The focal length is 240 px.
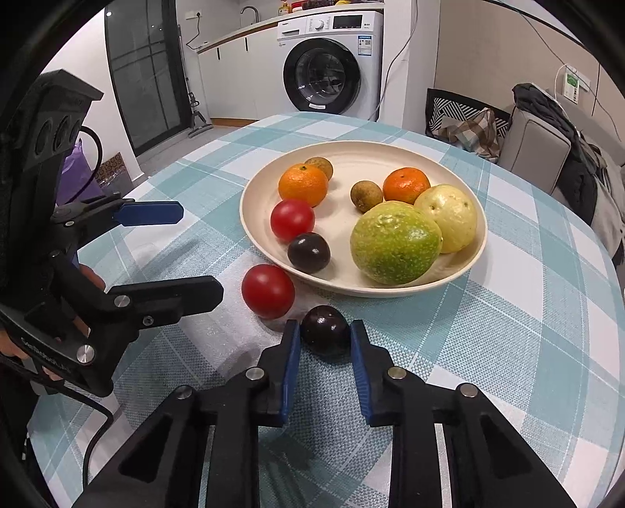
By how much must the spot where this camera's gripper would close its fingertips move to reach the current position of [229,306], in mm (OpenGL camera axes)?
(-62, 13, -16)

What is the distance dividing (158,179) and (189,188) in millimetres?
98

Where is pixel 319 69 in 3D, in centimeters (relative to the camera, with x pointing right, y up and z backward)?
(-2.7, 116.8, -102.3)

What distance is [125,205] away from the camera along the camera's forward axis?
12.8 cm

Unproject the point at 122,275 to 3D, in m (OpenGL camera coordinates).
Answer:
(-0.188, -0.004, -0.166)

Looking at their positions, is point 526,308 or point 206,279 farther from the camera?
point 526,308

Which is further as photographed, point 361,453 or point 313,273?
point 313,273

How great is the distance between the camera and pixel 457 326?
0.13 m

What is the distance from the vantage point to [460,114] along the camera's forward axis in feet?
3.40

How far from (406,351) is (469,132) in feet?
4.62

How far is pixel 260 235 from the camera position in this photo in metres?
0.17

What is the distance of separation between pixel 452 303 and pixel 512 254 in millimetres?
95

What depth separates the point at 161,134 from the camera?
1579 mm

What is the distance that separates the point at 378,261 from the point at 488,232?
0.475 feet

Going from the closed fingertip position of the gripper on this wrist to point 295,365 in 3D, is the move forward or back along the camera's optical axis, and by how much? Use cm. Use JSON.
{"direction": "back", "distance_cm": 3.1}

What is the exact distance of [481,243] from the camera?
0.14 m

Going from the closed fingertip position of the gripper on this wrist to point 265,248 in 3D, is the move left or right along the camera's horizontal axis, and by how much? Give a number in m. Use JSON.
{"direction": "left", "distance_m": 0.039}

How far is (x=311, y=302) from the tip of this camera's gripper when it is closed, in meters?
0.03

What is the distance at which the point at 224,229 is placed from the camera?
0.19m

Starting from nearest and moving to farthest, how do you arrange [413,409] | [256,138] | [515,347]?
[413,409] < [515,347] < [256,138]

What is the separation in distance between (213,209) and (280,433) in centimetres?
20.2

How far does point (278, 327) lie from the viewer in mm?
136

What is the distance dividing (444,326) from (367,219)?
0.08 meters

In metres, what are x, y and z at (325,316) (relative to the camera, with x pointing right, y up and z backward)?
(0.001, -0.022, -0.115)

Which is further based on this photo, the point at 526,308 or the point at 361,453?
the point at 526,308

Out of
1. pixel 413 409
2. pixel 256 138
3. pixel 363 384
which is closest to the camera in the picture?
pixel 413 409

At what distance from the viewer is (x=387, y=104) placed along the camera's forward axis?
0.91m
